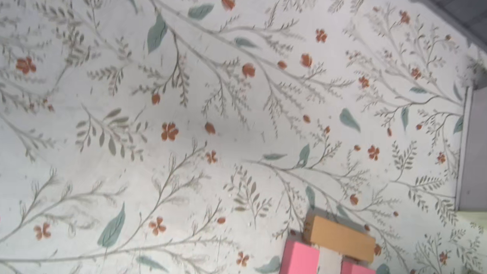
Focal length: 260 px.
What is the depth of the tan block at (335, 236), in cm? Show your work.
True span: about 7.8 cm
Opposite edges: (304, 226), (374, 250)
Apparent span = sqrt((374 - 304)^2 + (250 - 226)^2) = 74 px
Distance from the camera = focal length * true span / apparent span = 260 * 7.8 / 74 = 27.4 cm
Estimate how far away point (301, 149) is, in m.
0.275
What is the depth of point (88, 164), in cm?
21.7
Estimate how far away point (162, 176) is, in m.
0.231
